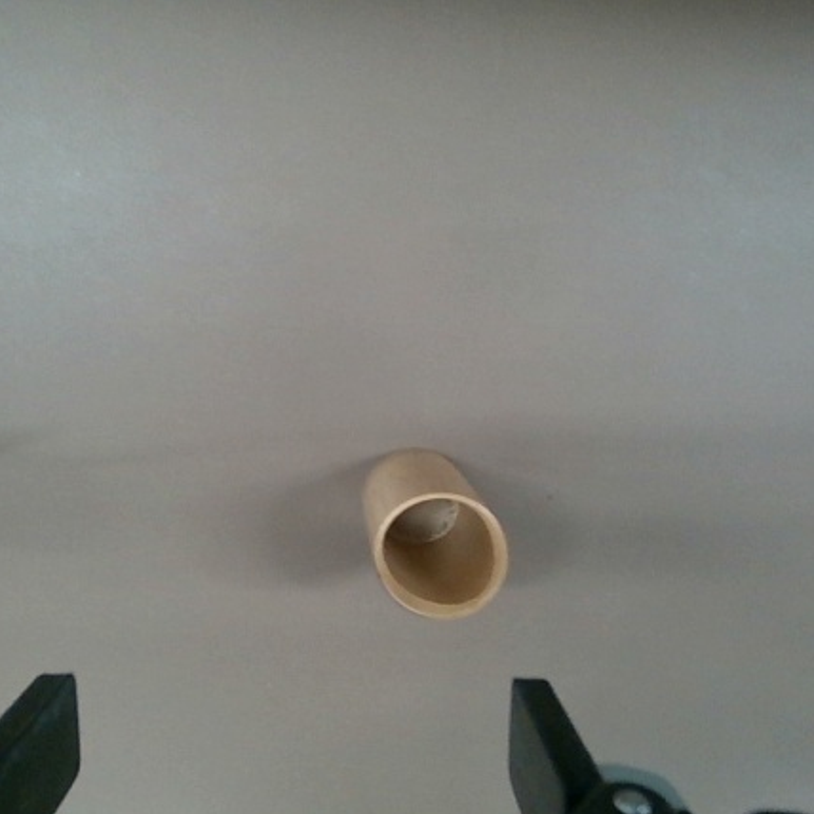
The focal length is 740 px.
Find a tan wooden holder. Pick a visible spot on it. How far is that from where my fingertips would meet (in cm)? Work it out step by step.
Where the fingertips would meet: pixel (302, 695), depth: about 16.4 cm
Tan wooden holder: pixel (436, 539), depth: about 55.2 cm
Ahead = object depth - fingertip depth = 55.2 - 16.4 = 38.8 cm
Right of the fingertips: about 7.5 cm
Down from the fingertips: about 2.4 cm
Straight-line distance = sqrt(ahead^2 + right^2 + down^2) = sqrt(38.8^2 + 7.5^2 + 2.4^2) = 39.6 cm
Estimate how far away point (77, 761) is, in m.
0.15
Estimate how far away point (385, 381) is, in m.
0.55
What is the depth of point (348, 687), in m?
0.59
